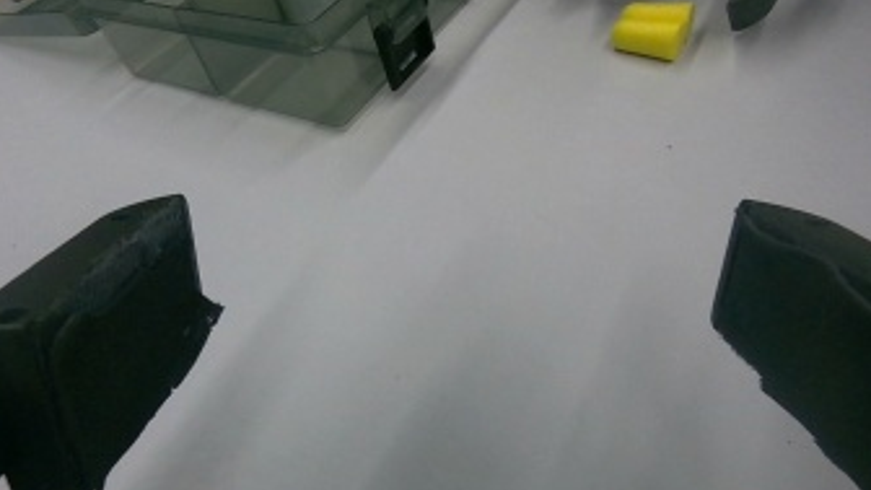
Q1. How much is the width of the yellow foam earplug near (651, 29) in centimetres? Answer in a sentence.
A1. In reality, the yellow foam earplug near (651, 29) is 2.5 centimetres wide.

